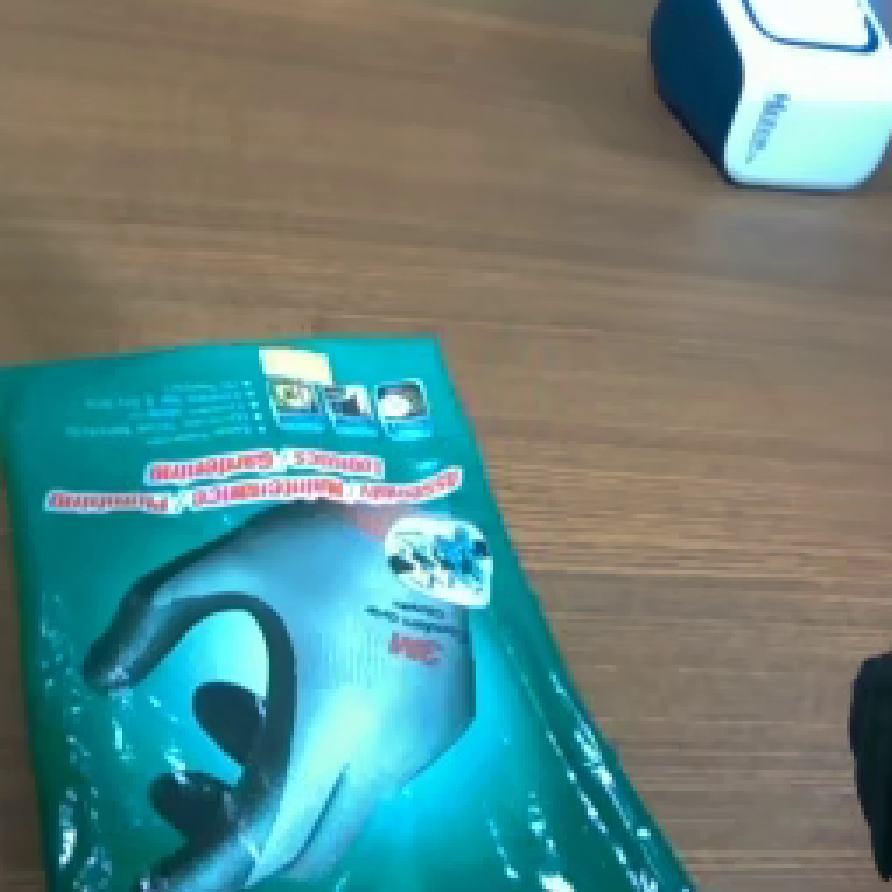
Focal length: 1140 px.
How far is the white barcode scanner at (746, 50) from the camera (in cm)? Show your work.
Physical size ≈ 11.1 cm
Edge pixels: (652, 50), (890, 50)
Apparent size = 890 - 652 = 238 px
Depth = focal length · physical size / apparent size = 1140 · 11.1 / 238 = 53.2 cm
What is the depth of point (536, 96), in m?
0.56
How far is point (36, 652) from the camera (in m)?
0.25
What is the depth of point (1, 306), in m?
0.36
